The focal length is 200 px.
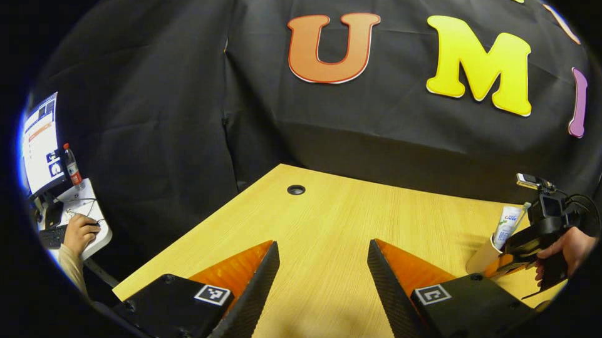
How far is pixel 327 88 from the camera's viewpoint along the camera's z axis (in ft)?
1.757

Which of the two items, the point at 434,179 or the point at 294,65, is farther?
the point at 294,65

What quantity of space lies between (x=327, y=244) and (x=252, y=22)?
812mm

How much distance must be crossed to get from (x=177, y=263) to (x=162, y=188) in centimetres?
43.1

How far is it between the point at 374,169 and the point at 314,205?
228 millimetres

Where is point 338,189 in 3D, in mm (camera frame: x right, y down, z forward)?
(104, 67, 546)

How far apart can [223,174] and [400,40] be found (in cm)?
82.6

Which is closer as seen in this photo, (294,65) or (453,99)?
(453,99)

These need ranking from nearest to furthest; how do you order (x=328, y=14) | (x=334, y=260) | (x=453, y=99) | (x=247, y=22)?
1. (x=334, y=260)
2. (x=453, y=99)
3. (x=328, y=14)
4. (x=247, y=22)

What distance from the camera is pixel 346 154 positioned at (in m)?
0.586

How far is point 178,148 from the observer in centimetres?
60.5

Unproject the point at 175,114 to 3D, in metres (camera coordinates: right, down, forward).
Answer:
(-0.437, -0.199, 0.556)

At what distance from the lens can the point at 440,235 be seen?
1.120 feet

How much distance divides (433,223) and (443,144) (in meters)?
0.243

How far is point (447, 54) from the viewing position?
33.6 cm

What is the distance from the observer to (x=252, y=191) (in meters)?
0.532

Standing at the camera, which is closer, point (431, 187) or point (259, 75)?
point (431, 187)

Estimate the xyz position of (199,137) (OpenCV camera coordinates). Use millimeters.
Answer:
(-375, -125, 653)

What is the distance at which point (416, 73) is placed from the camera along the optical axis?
0.408m

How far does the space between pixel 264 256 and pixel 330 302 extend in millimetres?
211

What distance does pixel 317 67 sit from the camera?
0.528m

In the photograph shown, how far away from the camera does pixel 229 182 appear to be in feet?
2.667

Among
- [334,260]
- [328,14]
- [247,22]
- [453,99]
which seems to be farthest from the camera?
[247,22]
